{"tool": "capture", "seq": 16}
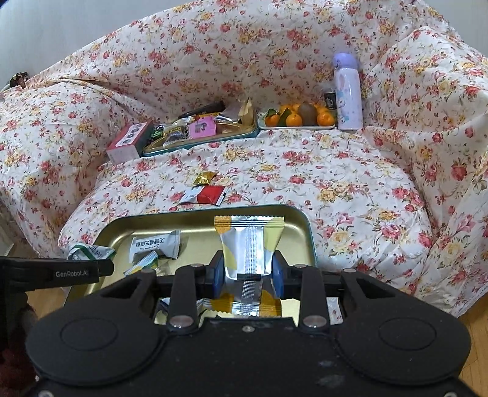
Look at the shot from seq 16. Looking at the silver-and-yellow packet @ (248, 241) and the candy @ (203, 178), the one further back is the candy.
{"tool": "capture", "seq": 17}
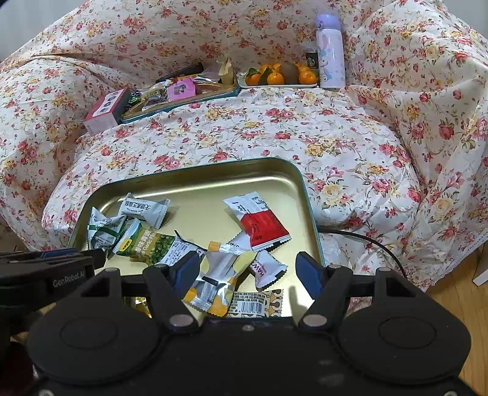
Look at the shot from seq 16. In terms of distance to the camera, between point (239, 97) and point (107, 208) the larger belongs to point (239, 97).
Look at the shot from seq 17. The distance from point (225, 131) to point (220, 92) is 13.3 centimetres.
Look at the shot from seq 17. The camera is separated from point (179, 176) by 29.0 centimetres.
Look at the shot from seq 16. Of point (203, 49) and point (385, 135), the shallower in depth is point (385, 135).
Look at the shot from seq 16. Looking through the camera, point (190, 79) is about 55.6 centimetres away.
